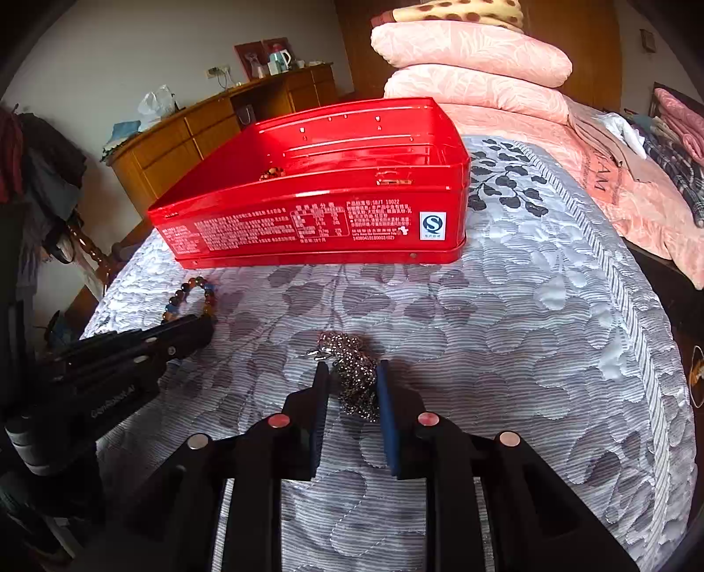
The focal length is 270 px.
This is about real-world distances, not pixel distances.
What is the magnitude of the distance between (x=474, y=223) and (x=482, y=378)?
0.410ft

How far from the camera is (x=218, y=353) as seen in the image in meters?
0.154

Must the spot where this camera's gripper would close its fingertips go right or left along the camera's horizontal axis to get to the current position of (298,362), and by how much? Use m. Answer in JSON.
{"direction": "left", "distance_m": 0.030}

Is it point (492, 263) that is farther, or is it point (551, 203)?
point (551, 203)

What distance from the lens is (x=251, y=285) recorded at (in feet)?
0.618

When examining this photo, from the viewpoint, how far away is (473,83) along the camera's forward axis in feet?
1.882

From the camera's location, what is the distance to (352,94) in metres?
3.149

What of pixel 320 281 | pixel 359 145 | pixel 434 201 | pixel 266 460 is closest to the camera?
pixel 266 460

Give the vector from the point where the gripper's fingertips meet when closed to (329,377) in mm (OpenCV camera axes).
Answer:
(-12, 0, -7)

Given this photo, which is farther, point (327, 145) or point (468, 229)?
point (327, 145)

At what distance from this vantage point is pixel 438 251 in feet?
0.526

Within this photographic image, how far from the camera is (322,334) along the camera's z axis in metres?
0.147

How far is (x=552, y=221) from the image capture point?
17.6 cm

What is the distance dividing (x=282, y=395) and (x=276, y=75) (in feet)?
7.787

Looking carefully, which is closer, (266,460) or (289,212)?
(266,460)

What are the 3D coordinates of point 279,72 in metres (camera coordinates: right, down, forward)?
(-0.607, -1.895, 1.595)

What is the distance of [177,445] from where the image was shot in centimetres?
11.5

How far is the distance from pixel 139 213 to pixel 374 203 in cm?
203.7

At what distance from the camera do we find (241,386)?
0.137m

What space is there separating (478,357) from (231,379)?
0.136 m

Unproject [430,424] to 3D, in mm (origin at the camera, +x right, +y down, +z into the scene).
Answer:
(24, 38, 73)

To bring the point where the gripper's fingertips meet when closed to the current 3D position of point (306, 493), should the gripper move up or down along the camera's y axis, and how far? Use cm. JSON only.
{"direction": "down", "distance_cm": 4.9}

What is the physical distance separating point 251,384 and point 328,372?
0.163 feet

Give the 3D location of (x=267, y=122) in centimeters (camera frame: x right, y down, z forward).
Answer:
(-11.8, -24.7, 30.5)

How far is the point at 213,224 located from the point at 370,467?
7.11 inches

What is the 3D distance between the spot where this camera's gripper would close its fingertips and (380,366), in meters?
0.019

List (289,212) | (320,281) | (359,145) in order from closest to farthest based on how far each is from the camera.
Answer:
1. (289,212)
2. (320,281)
3. (359,145)
